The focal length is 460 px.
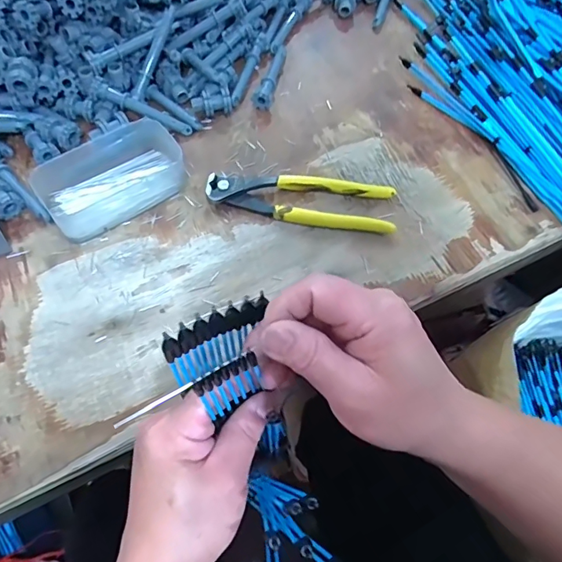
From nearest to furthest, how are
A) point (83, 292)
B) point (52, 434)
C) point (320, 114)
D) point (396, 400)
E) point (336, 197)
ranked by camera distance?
point (396, 400)
point (52, 434)
point (83, 292)
point (336, 197)
point (320, 114)

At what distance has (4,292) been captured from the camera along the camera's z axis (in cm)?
36.3

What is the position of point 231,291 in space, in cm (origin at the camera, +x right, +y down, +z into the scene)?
(-4.0, 0.8, 37.2)

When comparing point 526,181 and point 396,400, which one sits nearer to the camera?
point 396,400

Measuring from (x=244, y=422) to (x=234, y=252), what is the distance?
175 mm

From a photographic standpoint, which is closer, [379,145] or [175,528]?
[175,528]

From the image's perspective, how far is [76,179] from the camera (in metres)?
0.412

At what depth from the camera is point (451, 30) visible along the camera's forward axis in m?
0.538

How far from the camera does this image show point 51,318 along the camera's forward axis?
0.354 m

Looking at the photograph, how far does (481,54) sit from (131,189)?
40.6 cm

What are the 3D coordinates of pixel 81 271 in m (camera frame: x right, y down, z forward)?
(-0.162, -0.008, 0.376)

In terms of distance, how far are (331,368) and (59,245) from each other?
0.281 meters

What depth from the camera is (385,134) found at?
1.516 feet

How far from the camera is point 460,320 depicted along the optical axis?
1.011 metres

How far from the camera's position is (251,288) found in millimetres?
375

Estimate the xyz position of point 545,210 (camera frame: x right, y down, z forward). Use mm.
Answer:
(241, -65, 420)

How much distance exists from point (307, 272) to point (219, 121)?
192 millimetres

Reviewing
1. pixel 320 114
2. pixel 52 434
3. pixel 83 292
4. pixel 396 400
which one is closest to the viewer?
pixel 396 400

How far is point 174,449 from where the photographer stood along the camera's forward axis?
224 millimetres

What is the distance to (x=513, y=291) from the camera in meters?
1.022

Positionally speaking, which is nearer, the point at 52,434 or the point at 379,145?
the point at 52,434

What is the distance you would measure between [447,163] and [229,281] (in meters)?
0.244

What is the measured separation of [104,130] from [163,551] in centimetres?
35.3
